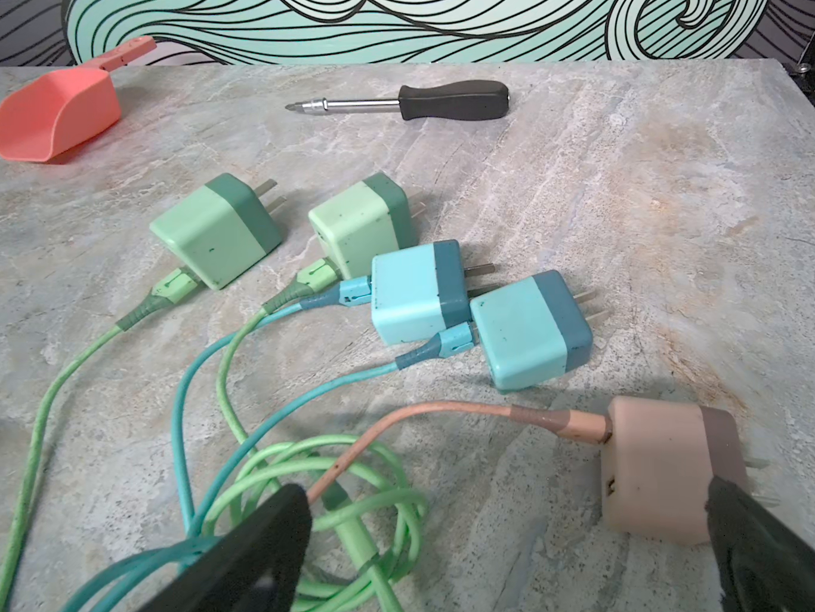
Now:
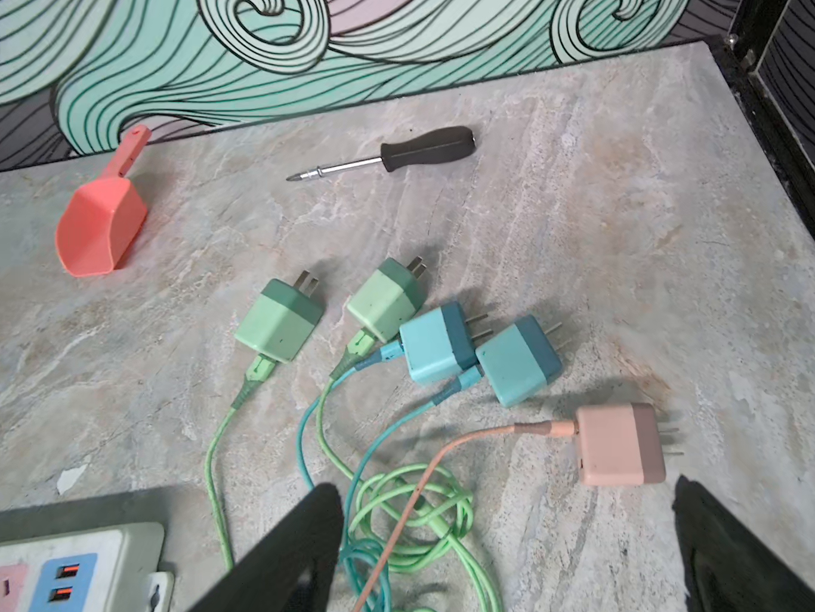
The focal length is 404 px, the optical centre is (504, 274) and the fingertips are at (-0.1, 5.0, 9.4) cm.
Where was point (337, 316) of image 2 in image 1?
[298, 249]
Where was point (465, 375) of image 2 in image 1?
[450, 332]
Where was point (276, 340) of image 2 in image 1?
[204, 245]
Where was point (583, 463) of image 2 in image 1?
[614, 485]
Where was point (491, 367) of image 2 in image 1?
[490, 323]
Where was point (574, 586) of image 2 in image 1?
out of view
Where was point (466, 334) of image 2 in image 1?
[462, 280]
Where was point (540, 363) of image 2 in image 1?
[562, 329]
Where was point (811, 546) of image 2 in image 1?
out of view
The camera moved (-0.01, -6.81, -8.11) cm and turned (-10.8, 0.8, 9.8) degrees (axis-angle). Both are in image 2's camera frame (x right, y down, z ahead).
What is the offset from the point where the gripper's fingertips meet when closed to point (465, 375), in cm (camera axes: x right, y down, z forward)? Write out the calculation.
Same point in image 1: (450, 332)
Lens distortion: small
Without the rotation = (450, 332) rotated by (10.8, -0.8, -9.8) degrees = (449, 265)
Parallax in y = 265 - 375 = -110 px
Pixels from centre = 265 - 274 = -9 px
Depth = (focal length · move down - pixels from centre · move ahead) / parallax = (404 · (-6.81) - (-9) · (-8.11)) / (-110) = (-2751.24 - 72.99) / (-110) = -2824.23 / (-110) = 25.7 cm
Right of the camera ≈ -2.4 cm
Down from the camera ≈ 6.0 cm
From the fingertips = (right, down, depth) - fingertips = (-2.4, 6.0, 25.7) - (-0.1, 5.0, 9.4) = (-2.3, 1.0, 16.3) cm
If I closed now, would that point be between the fingertips? no
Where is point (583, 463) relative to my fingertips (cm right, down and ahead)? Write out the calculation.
Same point in image 1: (614, 485)
Lens distortion: small
Without the rotation = (614, 485) rotated by (10.8, -0.8, -9.8) degrees = (626, 376)
Parallax in y = 376 - 463 = -87 px
Pixels from centre = 376 - 274 = 102 px
Depth = (focal length · move down - pixels from centre · move ahead) / parallax = (404 · (-6.81) - 102 · (-8.11)) / (-87) = (-2751.24 - (-827.22)) / (-87) = -1924.02 / (-87) = 22.1 cm
Right of the camera ≈ 4.3 cm
Down from the camera ≈ 9.7 cm
From the fingertips = (right, down, depth) - fingertips = (4.3, 9.7, 22.1) - (-0.1, 5.0, 9.4) = (4.4, 4.7, 12.7) cm
If I closed now, would that point be between the fingertips? no
